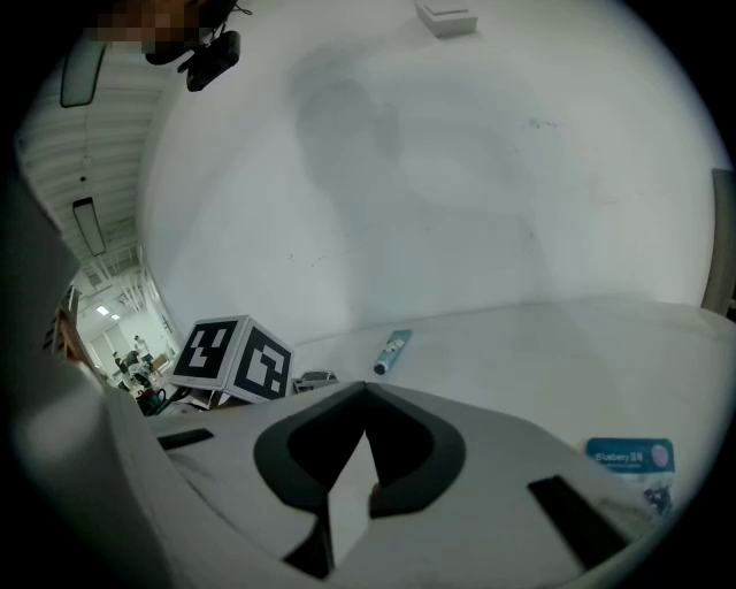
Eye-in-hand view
In terms of depth, which comes first from the camera: the surface at (466, 341) or the surface at (242, 170)? Answer: The surface at (466, 341)
Say whether the surface at (223, 354) is located less than 60 millimetres from the camera that shot this. Answer yes or no. Answer: No
What's the distance from my viewpoint to the surface at (508, 161) (millimetres)? Answer: 188 millimetres
How far is the surface at (299, 217) from where the picture was taken (millimetres)? Answer: 349 millimetres
Tell me if the surface at (500, 391) is nearer to the camera than 100 millimetres. Answer yes or no. Answer: No
